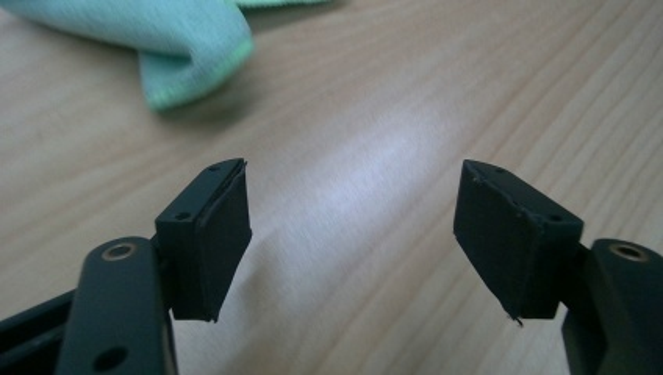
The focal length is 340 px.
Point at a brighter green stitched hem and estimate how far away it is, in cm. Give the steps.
Location: (174, 97)
Edge pixels: (152, 109), (251, 52)
Span in pixels = √((251 - 152)² + (109 - 52)²) = 114 px
Real span ≈ 5.0 cm
Distance from the camera = focal length × real span / span in pixels = 340 × 5.0 / 114 = 14.9 cm
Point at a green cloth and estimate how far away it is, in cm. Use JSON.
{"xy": [186, 35], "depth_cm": 13.1}
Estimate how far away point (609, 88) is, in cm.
17.6
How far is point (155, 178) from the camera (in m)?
0.138
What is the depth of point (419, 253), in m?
0.132
